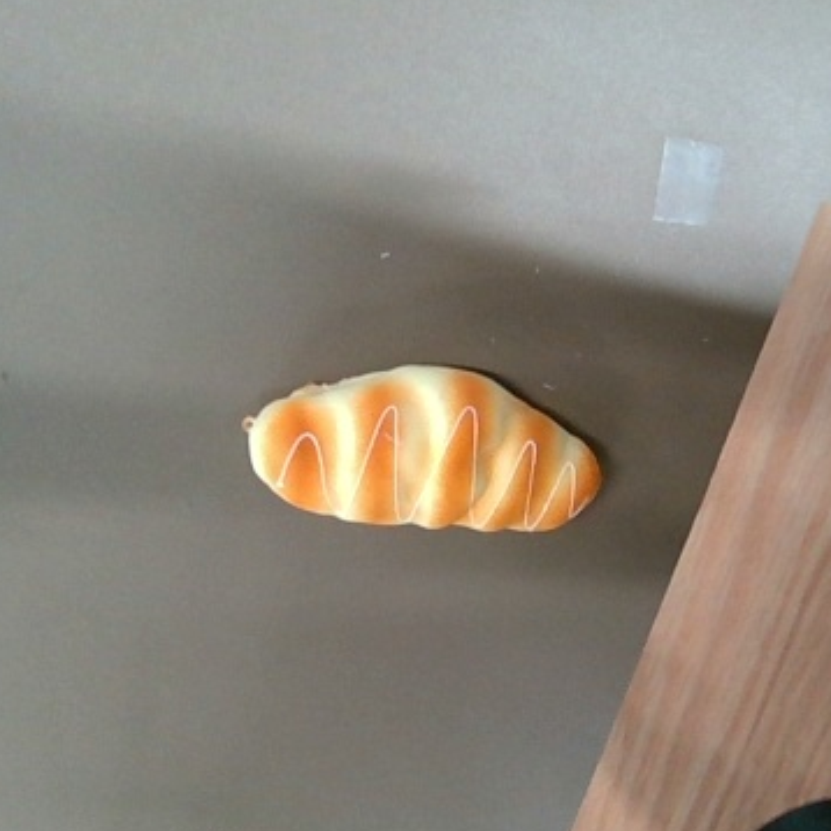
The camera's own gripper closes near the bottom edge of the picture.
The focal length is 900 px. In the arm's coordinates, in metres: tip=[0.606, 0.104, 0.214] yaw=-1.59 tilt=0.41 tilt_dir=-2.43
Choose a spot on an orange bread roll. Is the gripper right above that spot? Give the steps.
Orange bread roll: at (425, 449)
Spot straight below the gripper: (369, 457)
Error right in the picture: about 0.020 m
Error up in the picture: about 0.000 m
Picture right, in the arm's axes = (cos(yaw), sin(yaw)) = (cos(-1.59), sin(-1.59)) = (-0.019, -1.000)
Picture up, in the arm's axes = (-sin(yaw), cos(yaw)) = (1.000, -0.019)
Move = error right * picture right + error up * picture up = 0.020 * (-0.019, -1.000) + 0.000 * (1.000, -0.019) = (0.000, -0.020) m
New position = tip + move = (0.606, 0.104) + (0.000, -0.020) = (0.606, 0.084) m
Distance to move = sqrt(0.000^2 + (-0.020)^2) = 0.02000 m
Lined up (within 0.02 m)? 0.02000 >= 0.02, so no
